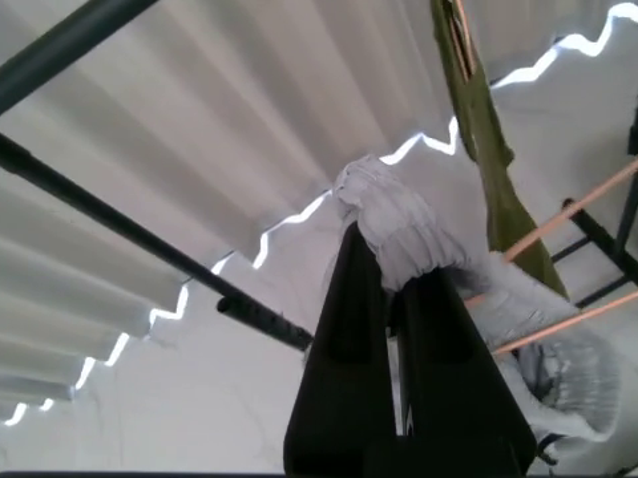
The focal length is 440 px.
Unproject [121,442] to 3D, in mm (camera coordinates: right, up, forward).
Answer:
(-699, -727, 1570)

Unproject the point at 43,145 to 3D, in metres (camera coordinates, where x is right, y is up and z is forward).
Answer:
(-0.655, 0.224, 1.064)

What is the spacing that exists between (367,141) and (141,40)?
2.436 ft

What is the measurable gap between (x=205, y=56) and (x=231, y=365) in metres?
0.993

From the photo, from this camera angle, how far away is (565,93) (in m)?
1.410

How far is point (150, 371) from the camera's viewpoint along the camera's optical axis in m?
1.664

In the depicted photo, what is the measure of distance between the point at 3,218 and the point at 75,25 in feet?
3.621

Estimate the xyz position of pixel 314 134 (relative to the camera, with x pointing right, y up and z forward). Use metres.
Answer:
(-0.011, 0.324, 1.346)

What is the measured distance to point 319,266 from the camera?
1532mm

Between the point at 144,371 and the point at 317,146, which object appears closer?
the point at 317,146

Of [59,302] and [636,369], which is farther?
[59,302]

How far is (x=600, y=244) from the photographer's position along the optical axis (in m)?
1.146

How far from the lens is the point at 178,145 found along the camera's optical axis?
4.032ft

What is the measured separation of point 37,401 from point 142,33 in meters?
1.495

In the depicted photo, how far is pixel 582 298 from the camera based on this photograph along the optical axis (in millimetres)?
1117

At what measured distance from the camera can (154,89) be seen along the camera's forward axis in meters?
1.078

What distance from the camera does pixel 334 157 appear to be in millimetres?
1451

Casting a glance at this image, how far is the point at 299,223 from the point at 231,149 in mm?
452

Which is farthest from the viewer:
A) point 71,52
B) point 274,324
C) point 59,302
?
point 59,302

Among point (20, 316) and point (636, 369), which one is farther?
point (20, 316)

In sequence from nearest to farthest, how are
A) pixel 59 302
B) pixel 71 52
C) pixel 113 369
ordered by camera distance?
pixel 71 52 < pixel 59 302 < pixel 113 369

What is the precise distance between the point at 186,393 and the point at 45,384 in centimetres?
61.2

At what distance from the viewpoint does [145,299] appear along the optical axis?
1.632m
